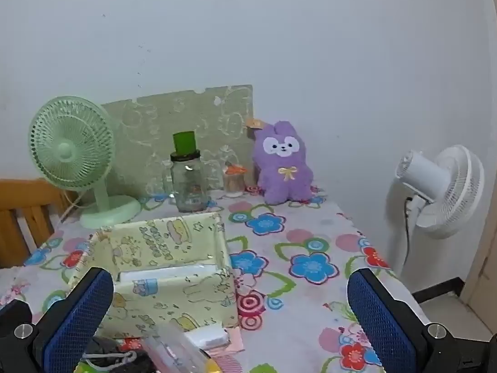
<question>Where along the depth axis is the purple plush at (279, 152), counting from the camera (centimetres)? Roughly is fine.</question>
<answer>66 centimetres, roughly.</answer>
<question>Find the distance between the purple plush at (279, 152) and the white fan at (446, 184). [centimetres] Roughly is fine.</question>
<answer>That's roughly 49 centimetres.</answer>
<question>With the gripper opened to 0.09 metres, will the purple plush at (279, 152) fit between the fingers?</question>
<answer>no</answer>
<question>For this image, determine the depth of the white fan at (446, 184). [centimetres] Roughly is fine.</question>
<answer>The camera is 61 centimetres from the white fan at (446, 184).</answer>
